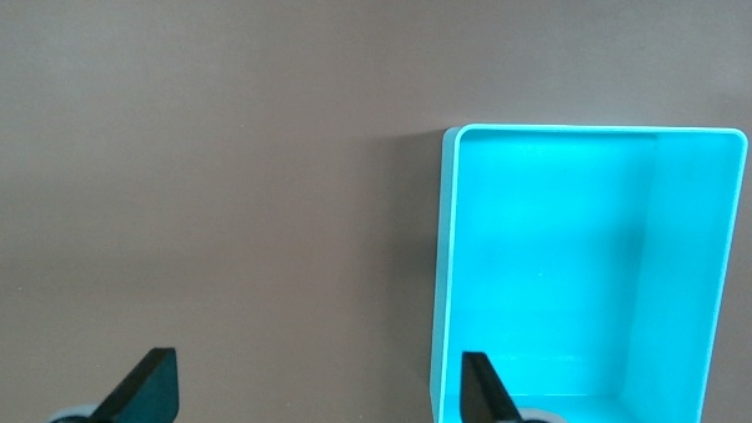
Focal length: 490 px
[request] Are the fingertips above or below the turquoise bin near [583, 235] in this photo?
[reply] below
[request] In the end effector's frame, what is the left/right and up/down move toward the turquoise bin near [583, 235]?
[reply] 25.5 cm right / 3.1 cm down
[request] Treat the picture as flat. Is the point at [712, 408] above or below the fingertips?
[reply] below
